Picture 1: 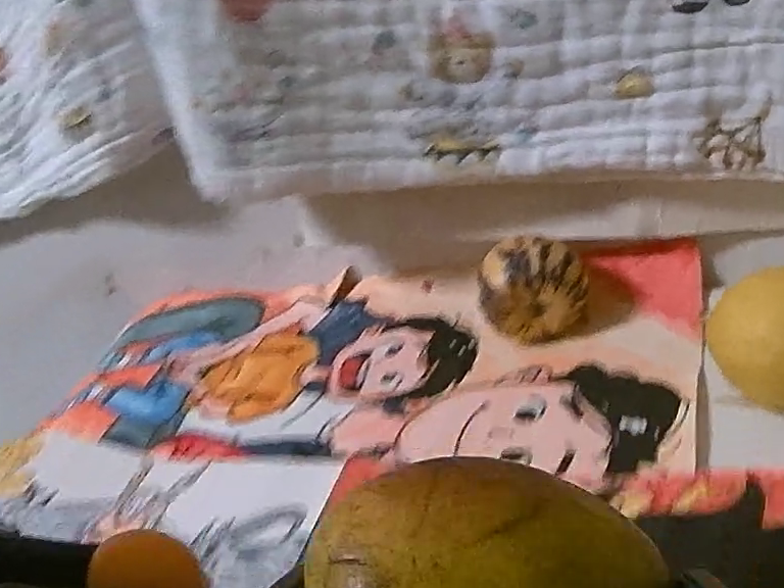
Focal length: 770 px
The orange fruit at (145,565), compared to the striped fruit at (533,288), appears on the left side in the image.
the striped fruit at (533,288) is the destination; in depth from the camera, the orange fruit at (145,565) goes farther
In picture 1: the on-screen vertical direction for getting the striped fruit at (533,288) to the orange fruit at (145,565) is down
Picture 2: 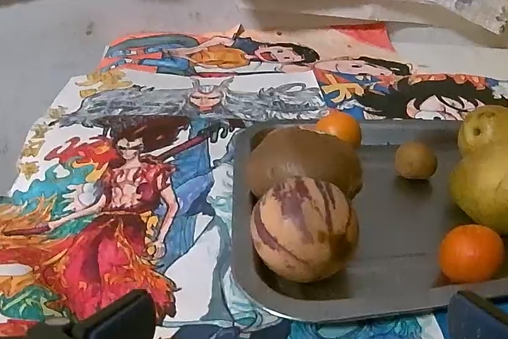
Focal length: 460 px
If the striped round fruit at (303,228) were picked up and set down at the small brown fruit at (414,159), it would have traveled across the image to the right.
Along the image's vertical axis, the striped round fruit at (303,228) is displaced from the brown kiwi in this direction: down.
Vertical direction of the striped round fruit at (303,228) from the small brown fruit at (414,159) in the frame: down
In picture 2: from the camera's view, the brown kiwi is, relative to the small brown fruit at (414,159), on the left.
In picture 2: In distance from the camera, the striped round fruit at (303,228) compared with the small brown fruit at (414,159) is closer.
